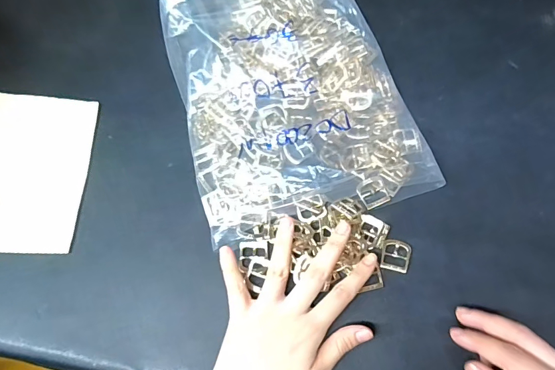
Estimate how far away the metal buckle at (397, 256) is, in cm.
33.9
